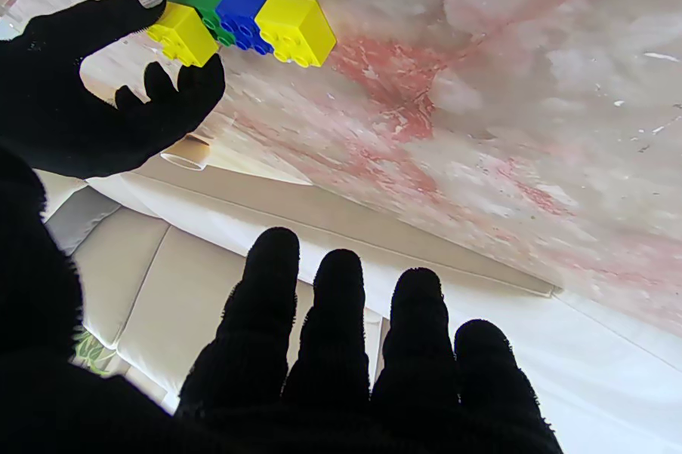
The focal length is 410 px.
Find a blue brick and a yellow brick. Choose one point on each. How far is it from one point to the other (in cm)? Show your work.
Blue brick: at (242, 2), depth ≈ 23.1 cm
Yellow brick: at (295, 30), depth ≈ 21.2 cm
Gap in the image plane ≈ 3.8 cm
Depth gap = 23.1 - 21.2 = 1.9 cm
Total distance = √(gap in the image plane² + depth gap²) = √(3.8² + 1.9²) = 4.2 cm
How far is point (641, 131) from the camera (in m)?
0.182
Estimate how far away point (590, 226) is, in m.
0.291
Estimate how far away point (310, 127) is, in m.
0.392
